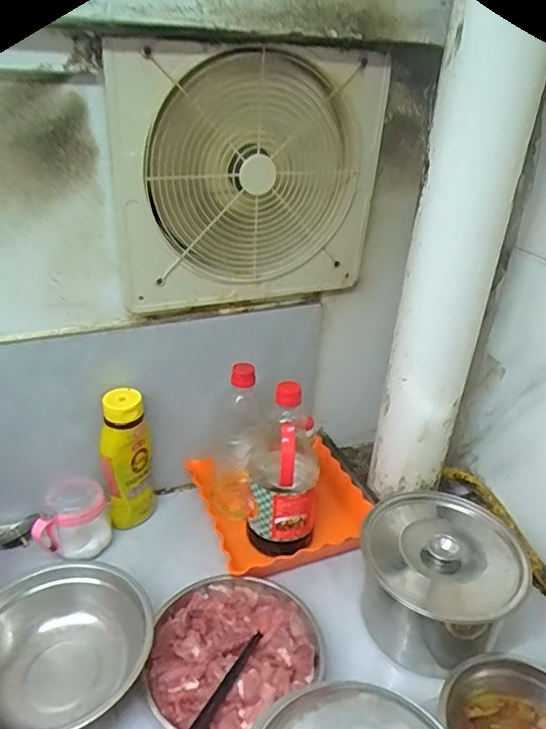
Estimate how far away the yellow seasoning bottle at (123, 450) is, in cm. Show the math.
Edge pixels: (120, 387), (130, 529)
Real size ≈ 20.9 cm
Size in pixels = √((130 − 120)² + (529 − 387)²) = 142 px
Focal length ≈ 560 px
Distance from the camera = focal length × real size / size in pixels = 560 × 20.9 / 142 = 82.4 cm
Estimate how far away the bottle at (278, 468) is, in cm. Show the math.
Edge pixels: (285, 381), (281, 556)
Real size ≈ 24.3 cm
Size in pixels = √((285 − 281)² + (556 − 381)²) = 175 px
Distance from the camera = focal length × real size / size in pixels = 560 × 24.3 / 175 = 77.8 cm
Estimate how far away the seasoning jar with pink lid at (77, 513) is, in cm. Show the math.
Edge pixels: (30, 532), (112, 532)
Real size ≈ 11.7 cm
Size in pixels = 112 − 30 = 82 px
Distance from the camera = focal length × real size / size in pixels = 560 × 11.7 / 82 = 79.9 cm
